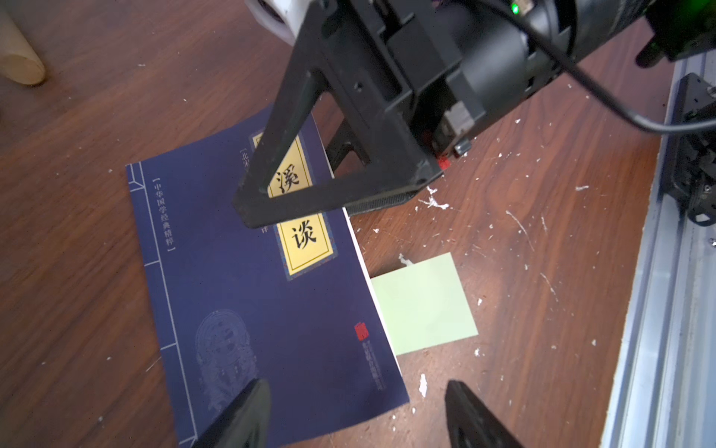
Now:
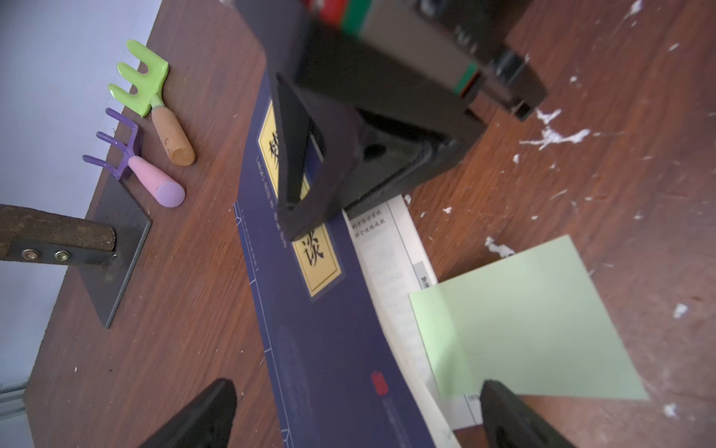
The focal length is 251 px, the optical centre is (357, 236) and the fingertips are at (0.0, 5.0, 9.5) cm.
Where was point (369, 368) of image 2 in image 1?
[353, 322]
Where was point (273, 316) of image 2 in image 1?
[192, 302]
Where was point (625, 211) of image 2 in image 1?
[461, 250]
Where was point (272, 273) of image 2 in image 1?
[208, 254]
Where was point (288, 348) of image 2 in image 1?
[223, 334]
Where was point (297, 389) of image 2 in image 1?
[229, 377]
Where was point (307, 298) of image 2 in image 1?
[283, 275]
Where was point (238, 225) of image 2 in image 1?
[133, 192]
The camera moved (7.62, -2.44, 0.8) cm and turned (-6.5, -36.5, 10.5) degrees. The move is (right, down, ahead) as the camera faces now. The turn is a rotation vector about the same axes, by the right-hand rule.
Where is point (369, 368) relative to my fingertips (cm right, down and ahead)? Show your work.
In image 1: (353, 322)
Lens distortion: small
Corrected for the turn = (353, 322) rotated by (6.5, 36.5, -10.5) degrees = (551, 290)
Shift in x = 551 − 369 = 182 px
Pixels from centre = 551 − 357 = 194 px
Depth = (focal length × move right − pixels from centre × move ahead) ÷ shift = (251 × 7.62 − 194 × 0.8) ÷ 182 = (1912.62 − 155.2) ÷ 182 = 1757.42 ÷ 182 = 9.7 cm
Right of the camera ≈ 0.5 cm
Down from the camera ≈ 4.8 cm
Offset = (right, down, depth) − fingertips = (0.5, 4.8, 9.7) − (0.0, 5.0, 9.5) = (0.5, -0.2, 0.2) cm
Between the fingers? yes
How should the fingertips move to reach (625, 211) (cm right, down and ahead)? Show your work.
In image 1: (461, 250)
Lens distortion: small
Corrected for the turn = (461, 250) rotated by (6.5, 36.5, -10.5) degrees = (774, 162)
Shift in x = 774 − 625 = 149 px
Pixels from centre = 774 − 357 = 417 px
Depth = (focal length × move right − pixels from centre × move ahead) ÷ shift = (251 × 7.62 − 417 × 0.8) ÷ 149 = (1912.62 − 333.6) ÷ 149 = 1579.02 ÷ 149 = 10.6 cm
Right of the camera = (x − centre x) × depth ÷ focal length = (625 − 357) × 10.6 ÷ 251 = 11.3 cm
Down from the camera = (y − centre y) × depth ÷ focal length = (211 − 236) × 10.6 ÷ 251 = -1.1 cm
Offset = (right, down, depth) − fingertips = (11.3, -1.1, 10.6) − (0.0, 5.0, 9.5) = (11.3, -6.1, 1.1) cm
Between the fingers? no
